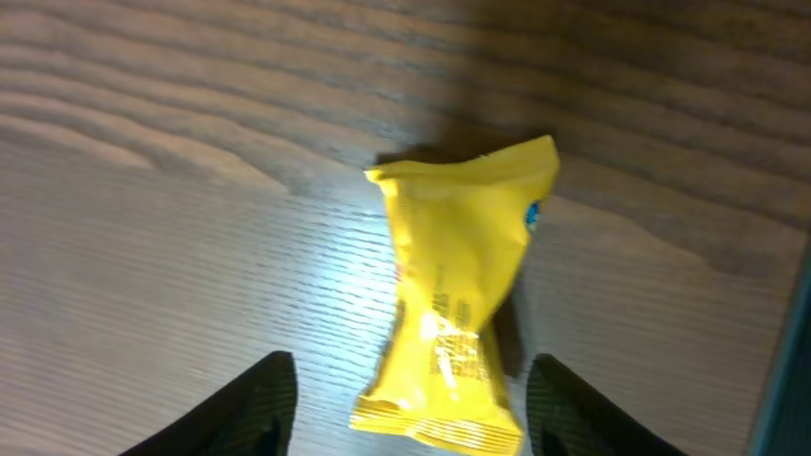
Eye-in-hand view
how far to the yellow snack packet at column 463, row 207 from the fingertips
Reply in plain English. I estimate 52 mm.
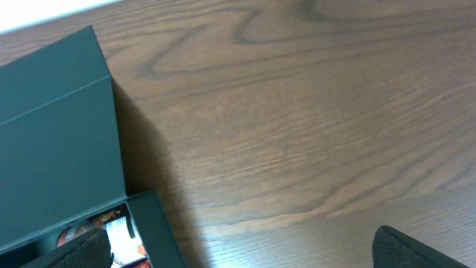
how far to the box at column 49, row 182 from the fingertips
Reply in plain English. I estimate 310 mm.
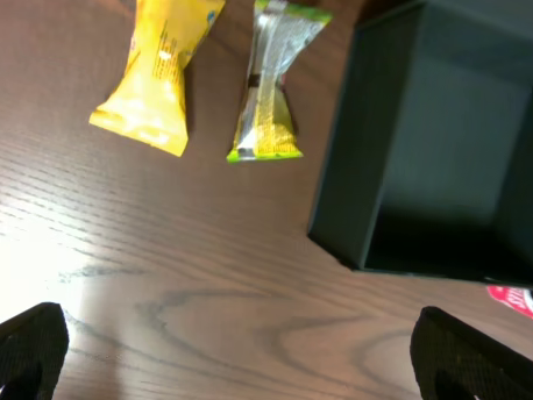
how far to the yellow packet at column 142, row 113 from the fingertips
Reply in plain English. I estimate 188 mm.
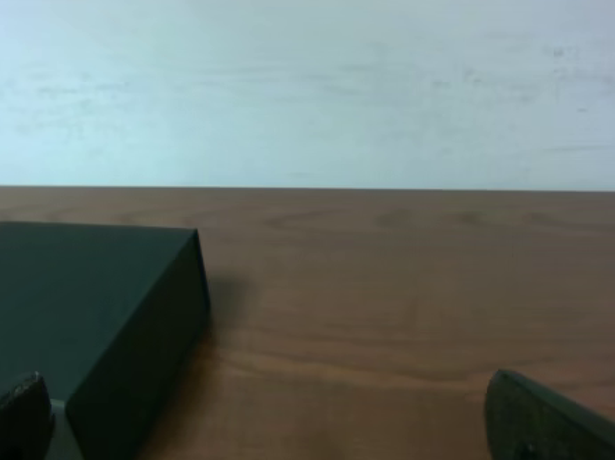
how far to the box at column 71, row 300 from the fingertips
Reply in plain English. I estimate 233 mm.
